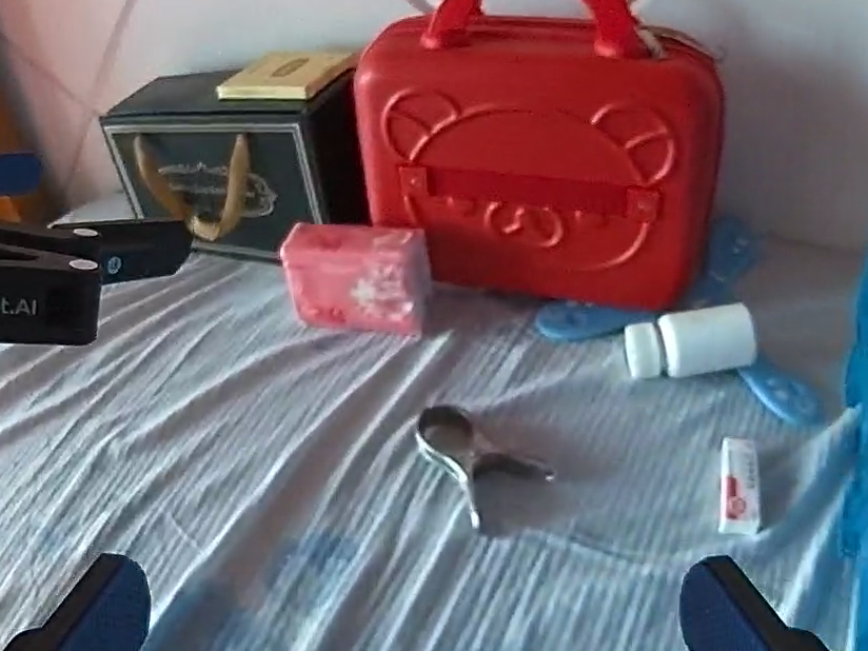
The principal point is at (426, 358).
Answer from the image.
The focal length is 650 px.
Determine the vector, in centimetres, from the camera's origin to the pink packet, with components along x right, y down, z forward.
-4.9, -7.6, 53.5
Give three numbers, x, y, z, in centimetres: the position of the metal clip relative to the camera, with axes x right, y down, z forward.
4.3, 6.5, 45.7
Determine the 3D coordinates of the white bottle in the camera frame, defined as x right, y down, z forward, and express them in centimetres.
21.3, -2.2, 47.4
